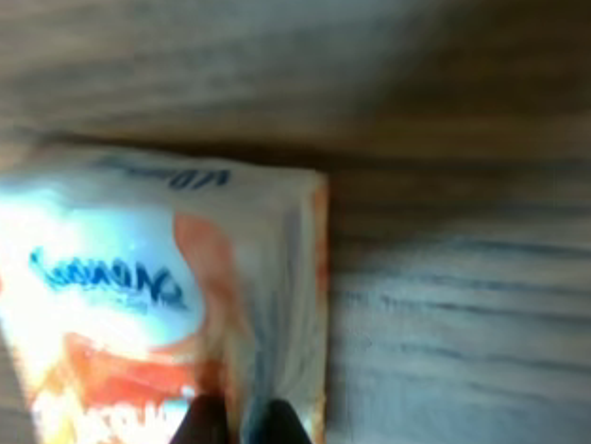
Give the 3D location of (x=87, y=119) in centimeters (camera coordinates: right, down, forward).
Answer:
(-3.5, -1.7, 10.0)

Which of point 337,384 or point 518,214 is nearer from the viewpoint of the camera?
point 518,214

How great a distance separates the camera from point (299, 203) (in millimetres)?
94

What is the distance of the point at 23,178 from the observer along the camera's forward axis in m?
0.103

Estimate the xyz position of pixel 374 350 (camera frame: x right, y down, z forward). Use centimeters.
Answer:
(1.4, 2.3, 11.1)

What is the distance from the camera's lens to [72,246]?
95 mm

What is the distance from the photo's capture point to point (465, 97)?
0.281ft

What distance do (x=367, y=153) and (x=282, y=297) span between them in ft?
0.083

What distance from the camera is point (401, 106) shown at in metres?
0.088

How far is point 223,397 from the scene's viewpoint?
3.52 inches

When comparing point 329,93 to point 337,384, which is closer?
point 329,93

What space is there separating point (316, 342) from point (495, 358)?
3.0 cm

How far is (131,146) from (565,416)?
87 mm

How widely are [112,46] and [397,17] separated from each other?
0.142 feet

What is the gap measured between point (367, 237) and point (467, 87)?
28mm

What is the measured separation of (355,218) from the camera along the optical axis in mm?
99

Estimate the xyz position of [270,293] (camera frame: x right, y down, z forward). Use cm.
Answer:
(-0.4, 1.1, 9.1)

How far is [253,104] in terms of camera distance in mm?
93

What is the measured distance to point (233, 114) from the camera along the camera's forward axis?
3.70 inches

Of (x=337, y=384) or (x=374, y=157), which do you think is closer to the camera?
(x=374, y=157)

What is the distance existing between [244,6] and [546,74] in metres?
0.042
